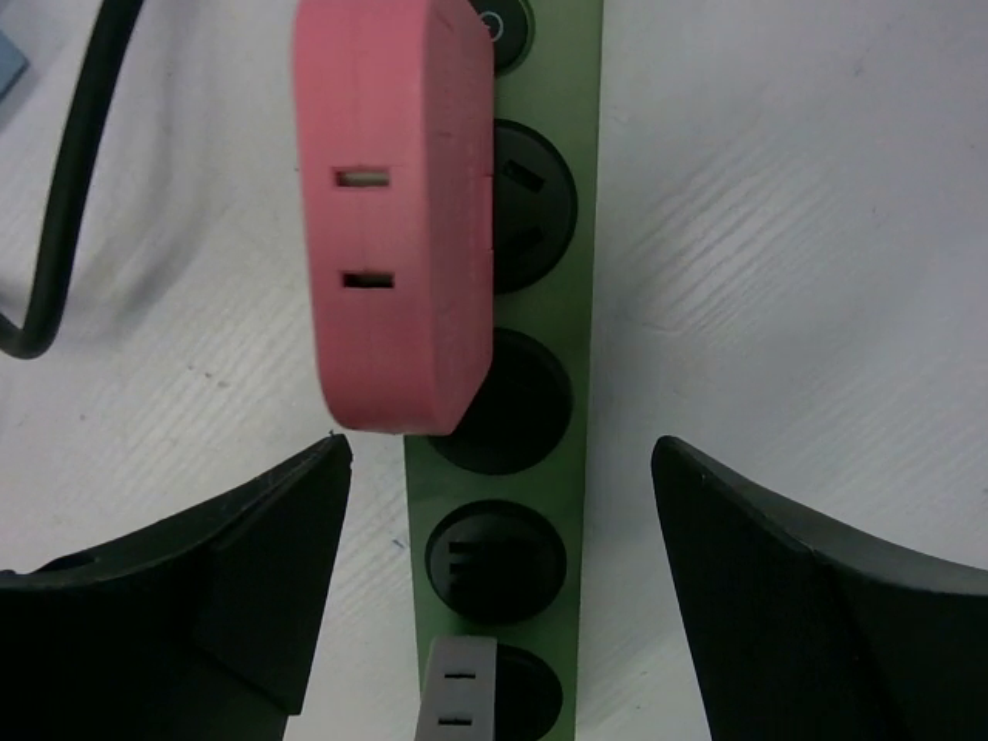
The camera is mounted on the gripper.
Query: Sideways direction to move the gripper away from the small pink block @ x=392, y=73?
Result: right
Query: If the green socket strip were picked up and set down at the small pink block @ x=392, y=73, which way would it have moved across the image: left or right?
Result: left
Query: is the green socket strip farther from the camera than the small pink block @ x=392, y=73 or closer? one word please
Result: farther
